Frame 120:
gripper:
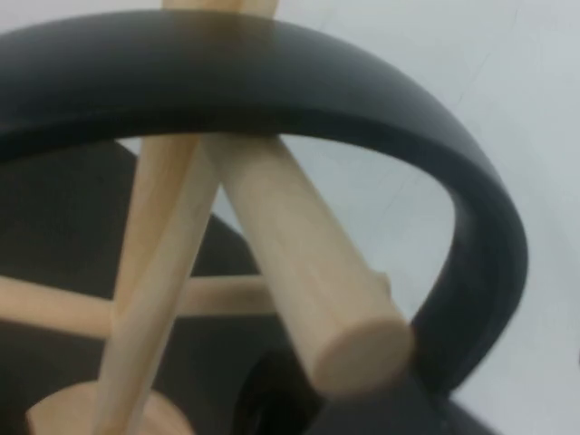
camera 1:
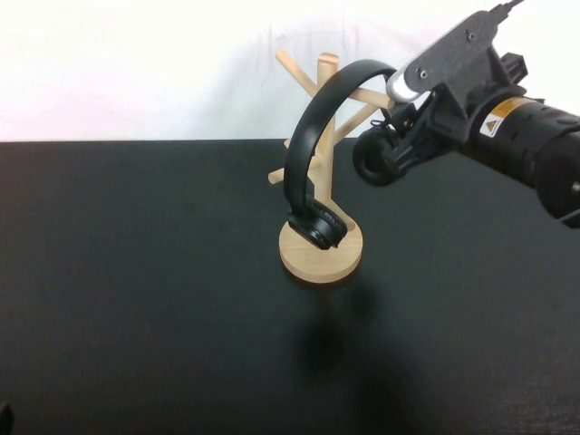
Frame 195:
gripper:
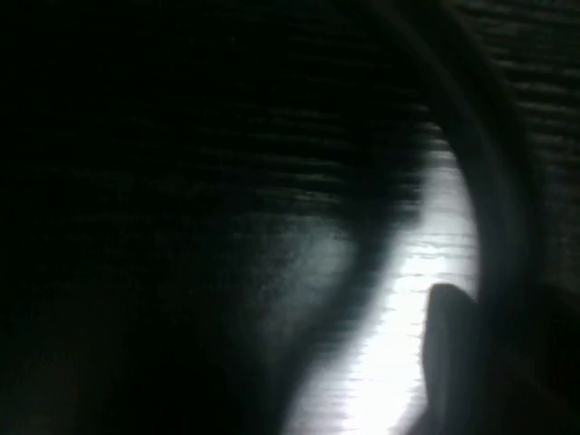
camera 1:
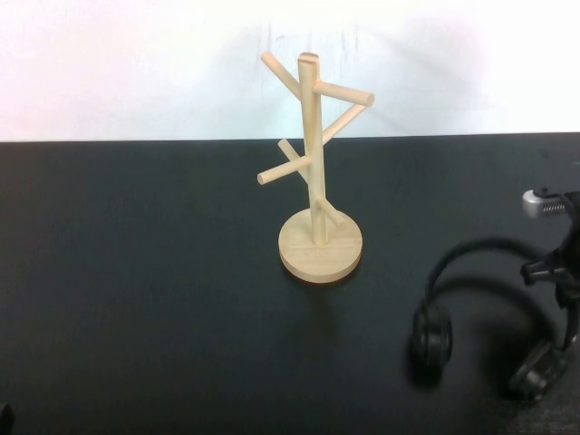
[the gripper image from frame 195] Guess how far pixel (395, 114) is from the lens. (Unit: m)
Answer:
0.148 metres
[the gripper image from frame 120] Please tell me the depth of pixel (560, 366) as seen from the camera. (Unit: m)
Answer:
0.447 metres
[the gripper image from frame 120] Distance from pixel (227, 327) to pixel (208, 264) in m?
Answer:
0.068 metres
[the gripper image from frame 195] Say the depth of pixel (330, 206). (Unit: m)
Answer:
0.153 metres
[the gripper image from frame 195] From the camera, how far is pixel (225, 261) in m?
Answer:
0.155 metres
